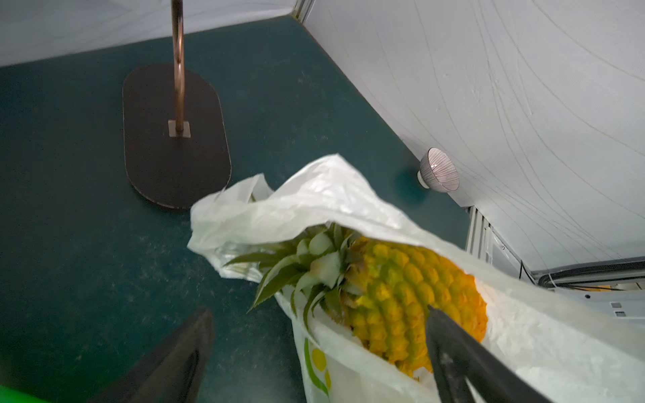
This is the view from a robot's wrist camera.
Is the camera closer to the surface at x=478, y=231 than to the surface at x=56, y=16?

no

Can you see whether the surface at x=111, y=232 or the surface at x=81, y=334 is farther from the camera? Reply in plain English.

Of the two, the surface at x=111, y=232 and the surface at x=81, y=334, the farther is the surface at x=111, y=232.

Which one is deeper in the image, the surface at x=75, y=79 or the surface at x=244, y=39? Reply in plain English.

Of the surface at x=244, y=39 and the surface at x=75, y=79, the more remote from the camera is the surface at x=244, y=39.

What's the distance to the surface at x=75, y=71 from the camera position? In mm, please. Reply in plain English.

The camera sees the surface at x=75, y=71 at a depth of 290mm.

